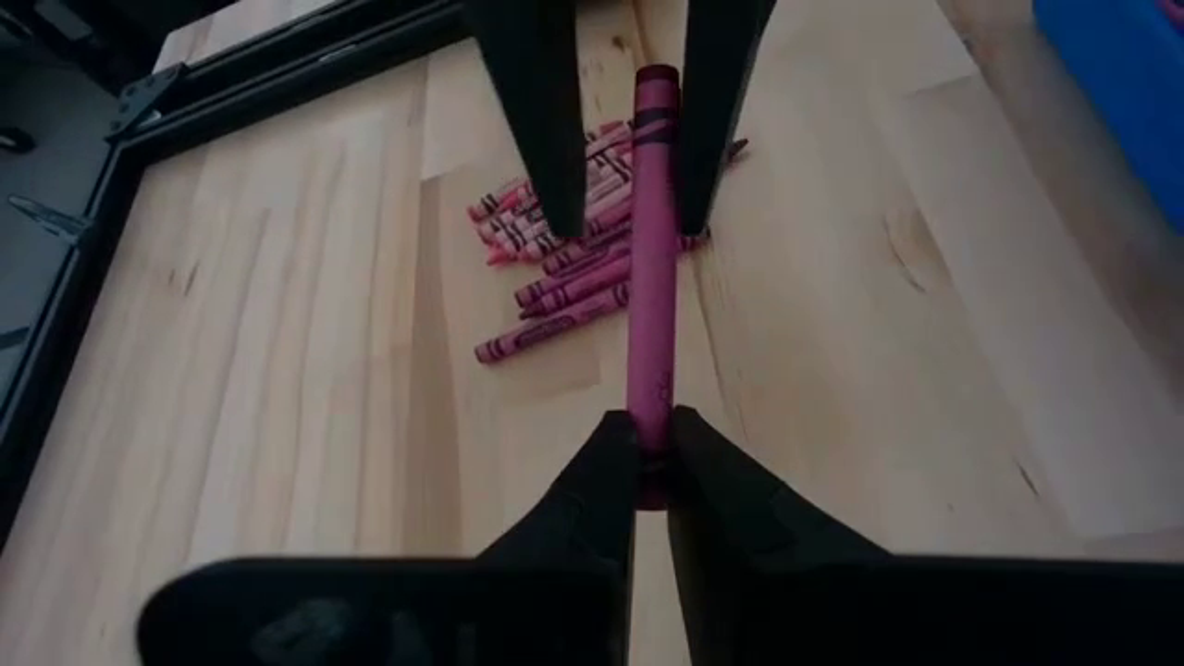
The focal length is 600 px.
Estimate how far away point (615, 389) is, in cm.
24.3
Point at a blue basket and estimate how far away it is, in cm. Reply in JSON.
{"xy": [1116, 37], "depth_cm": 19.9}
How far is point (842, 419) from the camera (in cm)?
20.9
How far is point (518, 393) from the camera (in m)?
0.257
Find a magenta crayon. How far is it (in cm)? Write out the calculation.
Position in the image: (655, 95)
Edges: (648, 455), (659, 65)
Size in pixels = sqrt((659 - 648)**2 + (455 - 65)**2) = 390 px
Actual size ~ 6.9 cm
Depth = focal length * actual size / size in pixels = 600 * 6.9 / 390 = 10.6 cm
